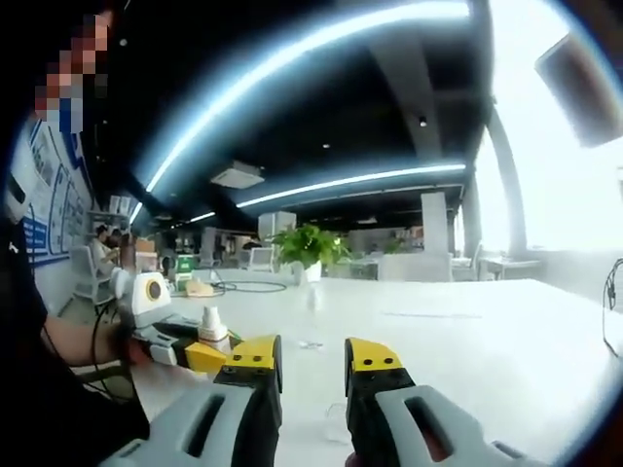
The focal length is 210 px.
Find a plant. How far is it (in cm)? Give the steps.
Position in the image: (306, 243)
Opposite edges: (279, 251), (339, 240)
Size in the image = √((339 - 279)² + (251 - 240)²) = 61 px
True size ≈ 30.1 cm
Depth = focal length · true size / size in the image = 210 · 30.1 / 61 = 103.6 cm
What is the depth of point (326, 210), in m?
5.460
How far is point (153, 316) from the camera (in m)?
0.182
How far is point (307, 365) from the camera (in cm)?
27.6
